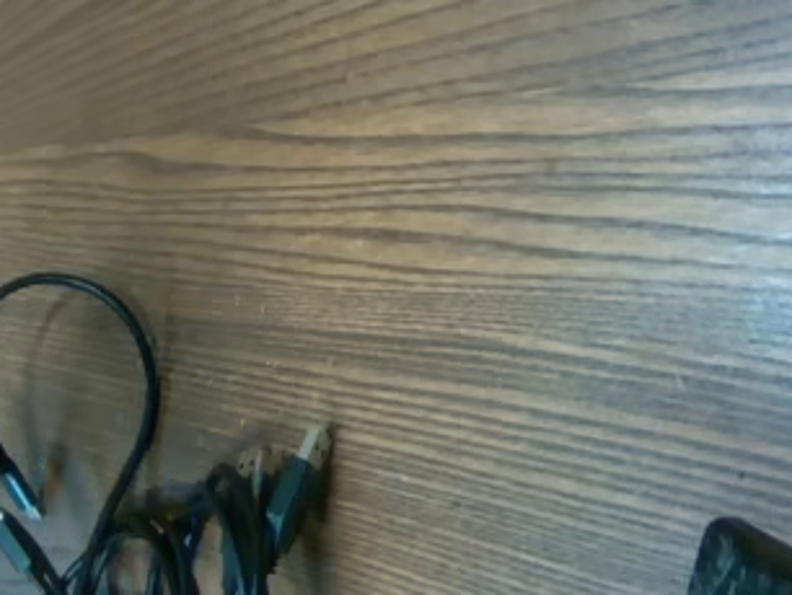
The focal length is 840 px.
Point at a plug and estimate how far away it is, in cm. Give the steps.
Location: (298, 485)
Endpoints: (276, 555), (314, 428)
Size in the image = √((314 − 276)² + (555 − 428)²) = 133 px
Real size ≈ 4.3 cm
Depth = focal length × real size ÷ size in the image = 840 × 4.3 ÷ 133 = 27.2 cm
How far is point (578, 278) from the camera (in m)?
0.231
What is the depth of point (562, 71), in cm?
23.6
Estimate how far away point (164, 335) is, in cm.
34.3
